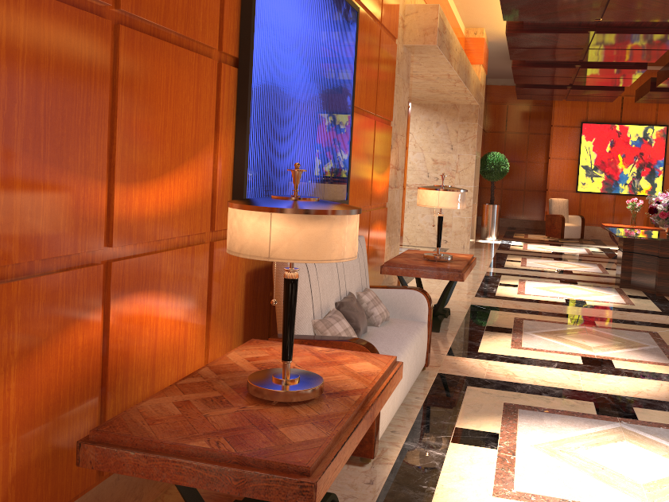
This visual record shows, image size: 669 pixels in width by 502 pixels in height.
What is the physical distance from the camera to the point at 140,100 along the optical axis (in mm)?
2498

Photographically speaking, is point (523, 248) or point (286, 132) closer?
point (286, 132)

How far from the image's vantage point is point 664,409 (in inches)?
175

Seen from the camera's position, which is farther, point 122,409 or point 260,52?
point 260,52

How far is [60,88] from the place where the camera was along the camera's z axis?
208 centimetres

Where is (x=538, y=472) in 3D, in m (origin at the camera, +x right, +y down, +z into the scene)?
(0.98, 1.06, 3.42)

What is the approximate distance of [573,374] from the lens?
5.15 m

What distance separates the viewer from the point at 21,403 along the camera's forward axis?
206cm

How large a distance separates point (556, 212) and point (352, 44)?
42.2ft

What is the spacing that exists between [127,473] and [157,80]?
137 cm

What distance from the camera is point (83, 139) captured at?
7.26 feet

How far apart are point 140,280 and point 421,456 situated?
173 centimetres

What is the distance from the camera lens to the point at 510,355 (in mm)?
5603

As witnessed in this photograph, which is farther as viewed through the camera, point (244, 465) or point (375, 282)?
point (375, 282)

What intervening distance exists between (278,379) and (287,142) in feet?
5.72

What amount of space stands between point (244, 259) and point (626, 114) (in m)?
15.6

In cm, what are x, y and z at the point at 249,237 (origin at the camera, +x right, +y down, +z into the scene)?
(-27, -4, 225)

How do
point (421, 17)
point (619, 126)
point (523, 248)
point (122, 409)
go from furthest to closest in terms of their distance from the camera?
point (619, 126) > point (523, 248) > point (421, 17) > point (122, 409)

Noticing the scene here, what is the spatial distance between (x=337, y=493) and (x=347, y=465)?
304mm

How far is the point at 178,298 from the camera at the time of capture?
2.92 m

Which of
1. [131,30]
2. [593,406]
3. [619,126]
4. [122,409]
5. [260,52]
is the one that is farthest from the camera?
[619,126]

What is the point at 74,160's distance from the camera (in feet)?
7.14

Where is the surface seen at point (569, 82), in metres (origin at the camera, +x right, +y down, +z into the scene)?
(4.49, -3.21, 13.18)
